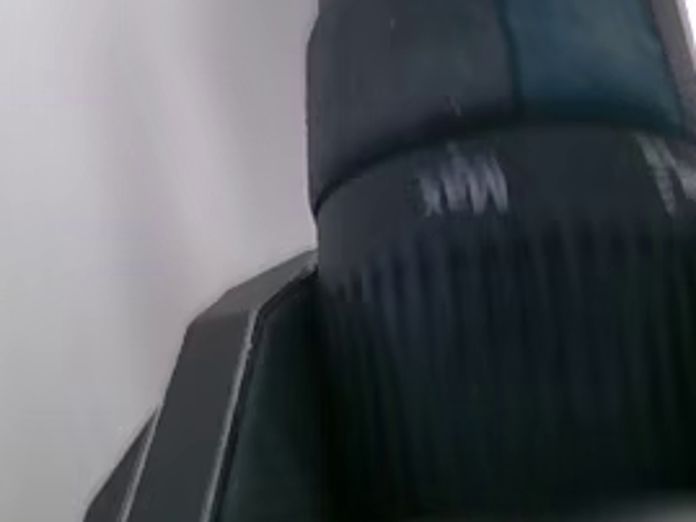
If you stretched a string from the spot at [355, 254] straight to the spot at [21, 427], how long would it be?
111mm
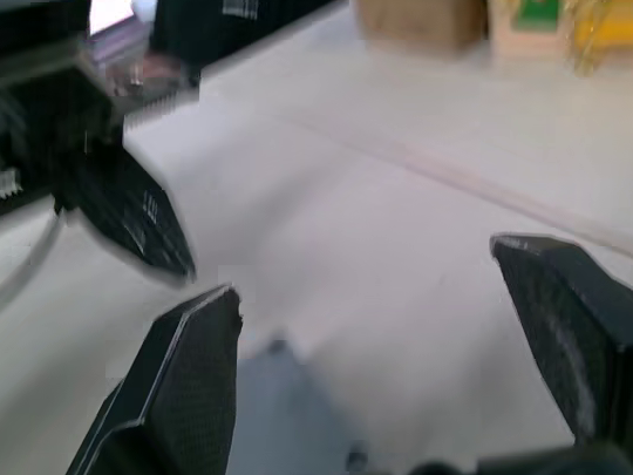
If you stretched a string from the spot at [538, 279] straight to the spot at [550, 374], how long would it be?
17mm
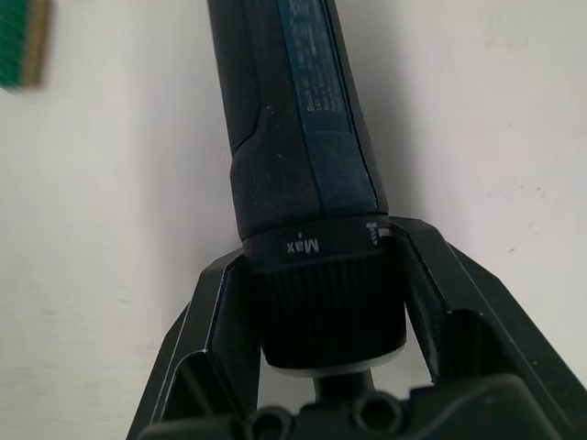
If you stretched a string from the spot at [196, 135] straight to the spot at [458, 40], how long would it be?
87mm
